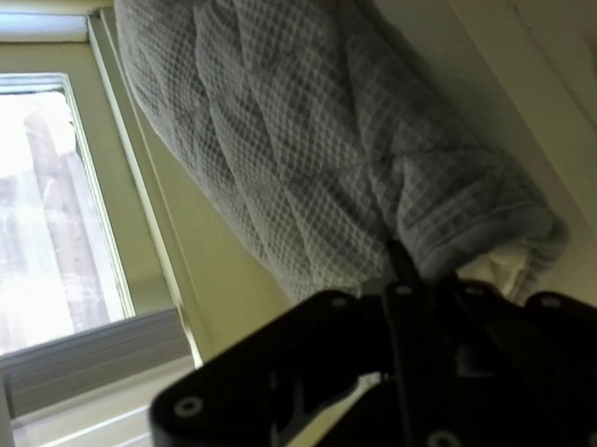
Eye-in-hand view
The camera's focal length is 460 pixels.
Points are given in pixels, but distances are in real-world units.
[request] how far is it point (221, 338) to point (73, 162)
[reply] about 28.1 centimeters
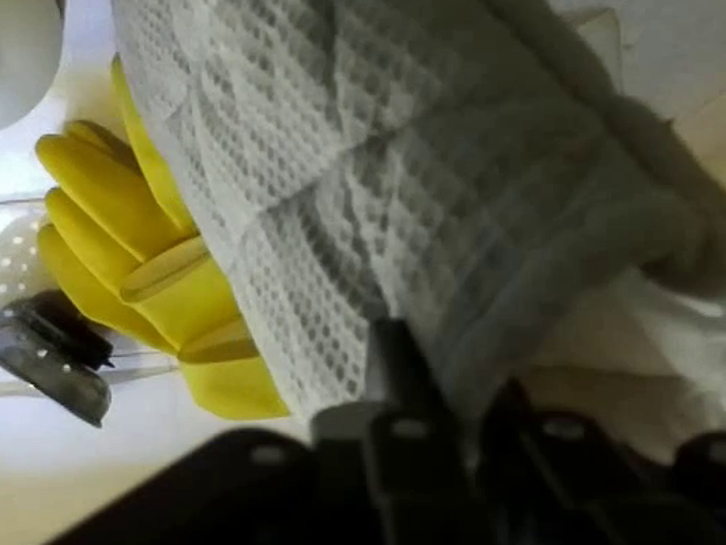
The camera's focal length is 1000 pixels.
[request] how far is it point (576, 405) to point (412, 410)
[reply] about 3.7 centimeters
